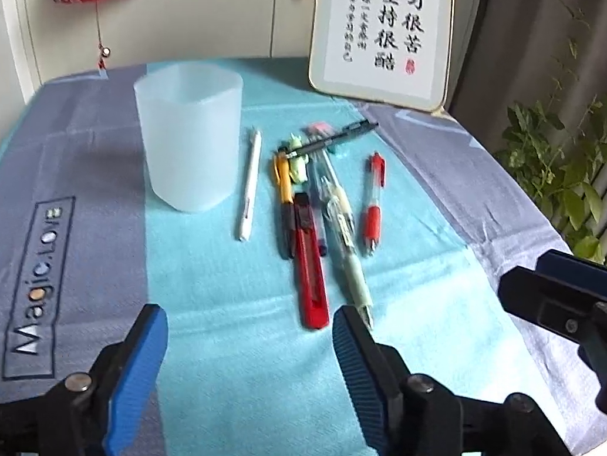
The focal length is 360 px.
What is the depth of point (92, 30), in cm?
60.7
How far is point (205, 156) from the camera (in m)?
0.25
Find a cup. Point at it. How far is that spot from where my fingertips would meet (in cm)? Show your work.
Where the fingertips would meet: pixel (255, 314), depth ≈ 13.1 cm
Cup: pixel (189, 137), depth ≈ 23.3 cm
Ahead = object depth - fingertip depth = 23.3 - 13.1 = 10.2 cm
Right of the fingertips ≈ -4.4 cm
Down from the fingertips ≈ -9.0 cm
Total distance = √(ahead² + right² + down²) = √(10.2² + (-4.4)² + (-9.0)²) = 14.3 cm
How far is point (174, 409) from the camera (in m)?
0.17
